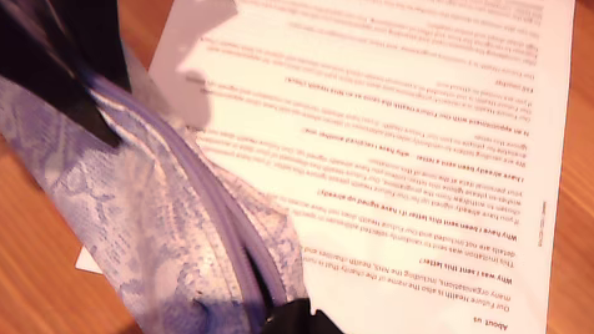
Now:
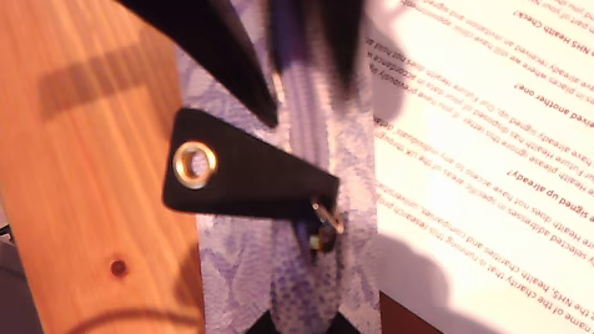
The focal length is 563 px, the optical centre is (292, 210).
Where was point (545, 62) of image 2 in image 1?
[317, 108]
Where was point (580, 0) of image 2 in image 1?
[327, 59]
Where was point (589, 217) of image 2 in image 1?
[380, 206]
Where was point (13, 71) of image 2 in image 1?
out of view
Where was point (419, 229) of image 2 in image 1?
hidden
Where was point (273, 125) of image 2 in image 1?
moved
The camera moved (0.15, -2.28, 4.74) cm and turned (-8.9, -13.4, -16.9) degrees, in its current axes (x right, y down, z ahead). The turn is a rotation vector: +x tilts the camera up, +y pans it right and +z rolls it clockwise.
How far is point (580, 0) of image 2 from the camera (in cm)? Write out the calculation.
Same point in image 1: (327, 59)
Lens distortion: small
Corrected for the turn = (327, 59) rotated by (8.9, 13.4, 16.9) degrees = (530, -10)
Disparity in x = 530 - 580 = -50 px
Pixels from centre = 530 - 292 = 238 px
Depth = (focal length · move right - pixels from centre · move ahead) / disparity = (563 · 0.15 - 238 · 4.74) / (-50) = (84.45 - 1128.12) / (-50) = -1043.67 / (-50) = 20.9 cm
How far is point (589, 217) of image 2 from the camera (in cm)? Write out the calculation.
Same point in image 1: (380, 206)
Lens distortion: small
Corrected for the turn = (380, 206) rotated by (8.9, 13.4, 16.9) degrees = (533, 164)
Disparity in x = 533 - 589 = -56 px
Pixels from centre = 533 - 292 = 241 px
Depth = (focal length · move right - pixels from centre · move ahead) / disparity = (563 · 0.15 - 241 · 4.74) / (-56) = (84.45 - 1142.34) / (-56) = -1057.89 / (-56) = 18.9 cm
